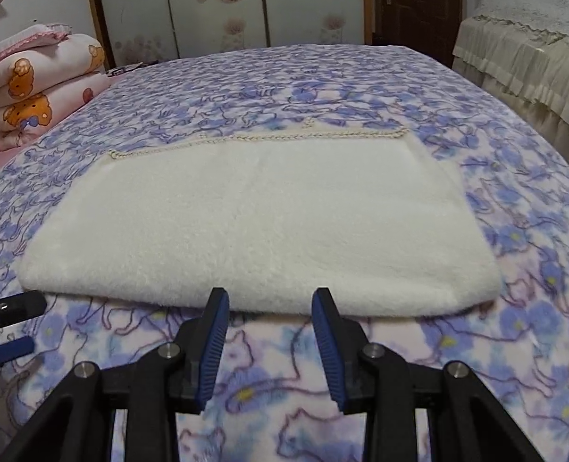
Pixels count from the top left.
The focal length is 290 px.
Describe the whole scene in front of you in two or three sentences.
You are looking at a surface covered in blue and purple floral fabric, with a soft white cloth spread out in the middle. Pink bedding with a cartoon bear print is piled at the upper left, and a cream lacy cover hangs at the upper right. Your black gripper fingers are open in the foreground.
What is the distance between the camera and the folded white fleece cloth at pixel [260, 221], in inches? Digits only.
10.9
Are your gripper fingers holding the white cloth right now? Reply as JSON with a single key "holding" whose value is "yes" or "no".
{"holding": "no"}
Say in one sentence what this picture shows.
A white fabric item lies flat on a blue and purple floral bedspread, with black gripper fingers reaching in from the bottom of the view.
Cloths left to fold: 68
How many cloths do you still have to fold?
68 cloths
